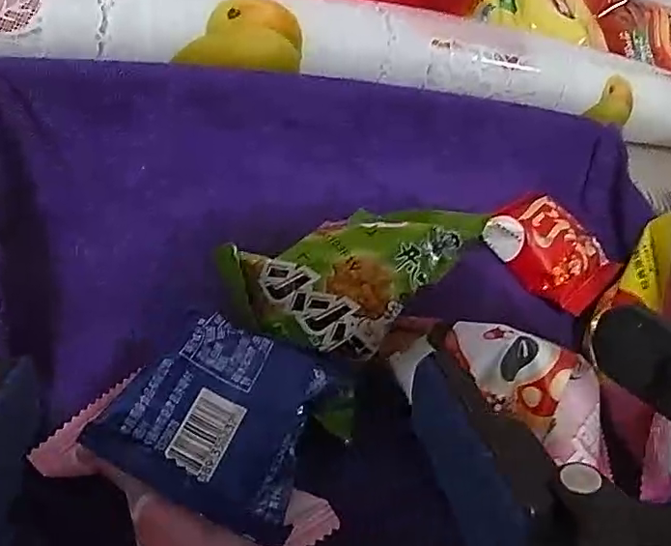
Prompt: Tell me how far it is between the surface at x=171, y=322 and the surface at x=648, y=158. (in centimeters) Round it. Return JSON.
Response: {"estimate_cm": 39}

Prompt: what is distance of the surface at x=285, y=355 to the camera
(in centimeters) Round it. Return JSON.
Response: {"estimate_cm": 16}

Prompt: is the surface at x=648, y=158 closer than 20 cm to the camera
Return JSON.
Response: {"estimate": false}

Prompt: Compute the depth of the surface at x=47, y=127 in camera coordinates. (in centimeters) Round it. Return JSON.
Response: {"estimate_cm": 19}

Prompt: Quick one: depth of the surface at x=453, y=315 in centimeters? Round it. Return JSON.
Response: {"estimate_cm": 24}

